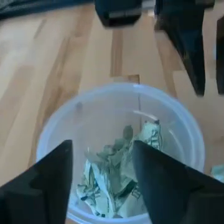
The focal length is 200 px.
> The translucent cup seen at (121, 149) - right of the hand or not? Format: JSON
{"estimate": true}
> What's the image-vertical offset of the translucent cup seen at (121, 149) from the gripper's line in the wrist camera in cm? Format: JSON Use signs: + is down.
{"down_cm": 2.8}
> If the end effector travels 10 cm straight along where it's pointed, does it stop short of the translucent cup seen at (121, 149)? Format: JSON
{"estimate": false}
